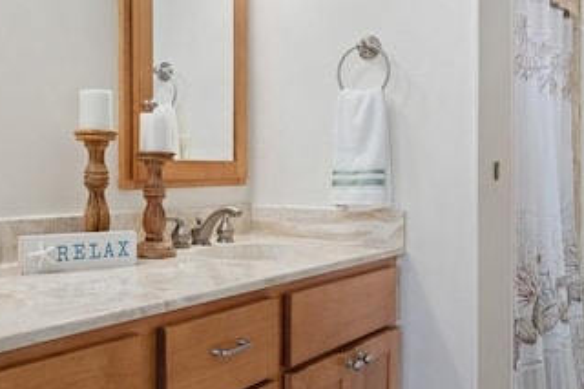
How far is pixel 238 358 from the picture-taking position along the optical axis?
124 cm

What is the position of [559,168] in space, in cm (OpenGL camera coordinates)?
(117, 11, -289)

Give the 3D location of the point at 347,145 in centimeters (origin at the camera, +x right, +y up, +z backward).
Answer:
(16, 15, -188)

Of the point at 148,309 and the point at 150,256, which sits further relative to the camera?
the point at 150,256

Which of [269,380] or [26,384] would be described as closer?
[26,384]

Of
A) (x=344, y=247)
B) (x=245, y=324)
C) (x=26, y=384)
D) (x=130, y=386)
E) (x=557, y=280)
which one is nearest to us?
(x=26, y=384)

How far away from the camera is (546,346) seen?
2.68 m

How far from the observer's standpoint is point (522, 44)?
2.58 metres

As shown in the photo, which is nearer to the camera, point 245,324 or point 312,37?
point 245,324

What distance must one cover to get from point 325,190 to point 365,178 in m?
0.23

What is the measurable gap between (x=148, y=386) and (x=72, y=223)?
658 millimetres

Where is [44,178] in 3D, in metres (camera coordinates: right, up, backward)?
(-0.62, 0.04, -1.51)

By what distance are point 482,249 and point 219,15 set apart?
1.10 meters

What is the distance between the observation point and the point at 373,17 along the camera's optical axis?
1953mm

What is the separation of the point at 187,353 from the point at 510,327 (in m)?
1.32

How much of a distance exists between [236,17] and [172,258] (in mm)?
933

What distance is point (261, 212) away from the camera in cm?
216

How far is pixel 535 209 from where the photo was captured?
8.51ft

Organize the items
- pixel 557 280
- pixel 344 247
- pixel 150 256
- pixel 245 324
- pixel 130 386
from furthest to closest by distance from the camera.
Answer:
1. pixel 557 280
2. pixel 344 247
3. pixel 150 256
4. pixel 245 324
5. pixel 130 386

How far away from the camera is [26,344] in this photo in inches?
32.5

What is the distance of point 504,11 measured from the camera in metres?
2.00

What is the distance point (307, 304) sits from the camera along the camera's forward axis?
1.46m

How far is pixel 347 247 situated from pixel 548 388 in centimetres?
129
